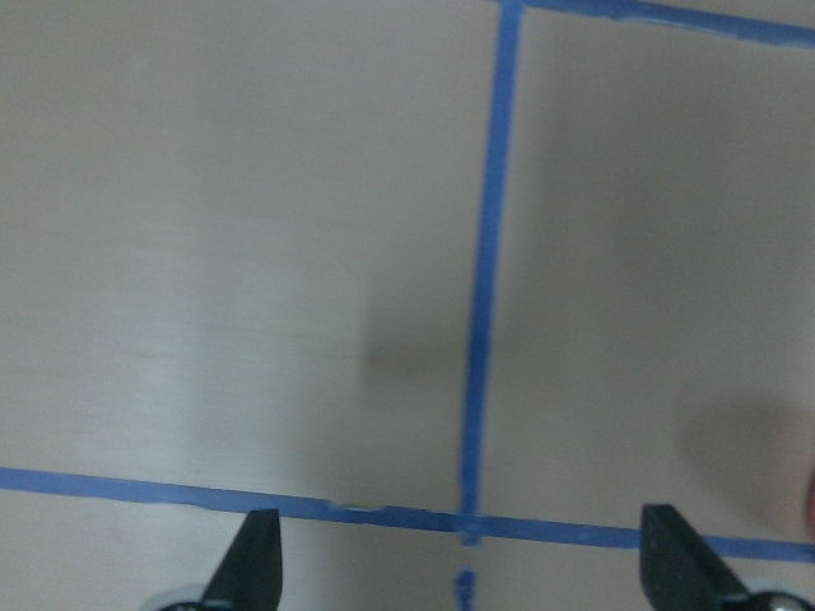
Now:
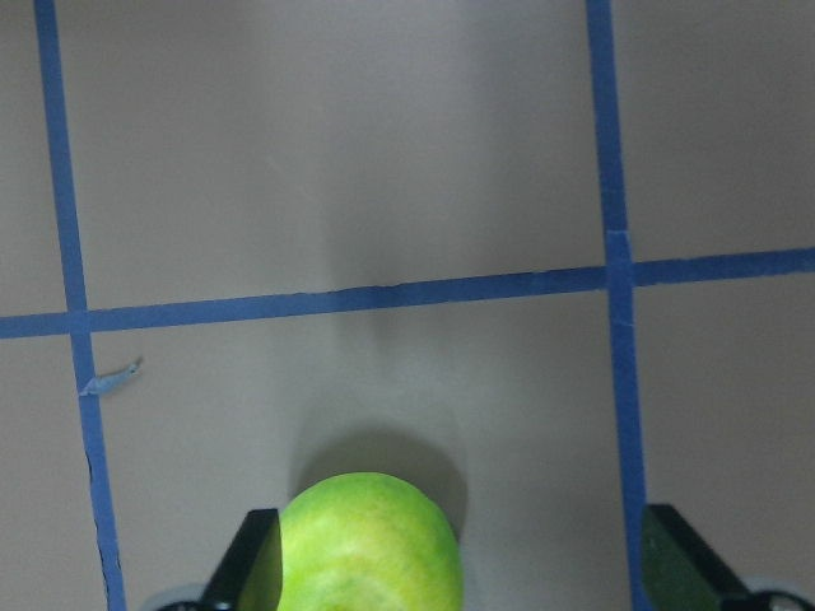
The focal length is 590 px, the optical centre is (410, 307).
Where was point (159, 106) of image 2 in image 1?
out of view
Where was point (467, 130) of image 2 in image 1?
out of view
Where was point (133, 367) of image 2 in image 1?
out of view
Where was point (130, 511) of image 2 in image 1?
out of view
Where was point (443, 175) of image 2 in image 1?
out of view
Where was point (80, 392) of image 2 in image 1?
out of view
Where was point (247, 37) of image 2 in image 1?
out of view
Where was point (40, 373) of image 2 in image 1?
out of view
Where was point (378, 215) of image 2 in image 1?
out of view
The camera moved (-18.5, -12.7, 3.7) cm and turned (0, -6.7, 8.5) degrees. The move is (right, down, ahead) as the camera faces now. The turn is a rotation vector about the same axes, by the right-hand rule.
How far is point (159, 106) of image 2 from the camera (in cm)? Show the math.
In image 1: out of view, so can't triangulate
Depth by eye ≈ 25.4 cm
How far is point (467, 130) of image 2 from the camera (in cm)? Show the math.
In image 1: out of view, so can't triangulate
Depth by eye ≈ 24.3 cm
